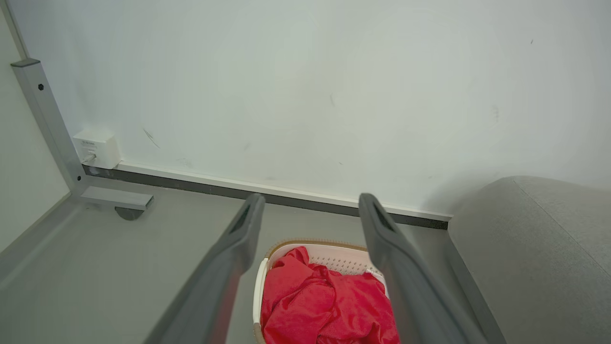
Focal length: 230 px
The distance from the camera to the spot at 55,262 comes out to 49.8 cm.
Going straight from the spot at 562,146 to the spot at 230,193 covers 101.7 cm.
Along the camera's viewing axis, the spot at 457,218 is 66.0 cm out.
In the real scene, the spot at 163,31 and the spot at 457,218 are separated by 88.0 cm, point to point.
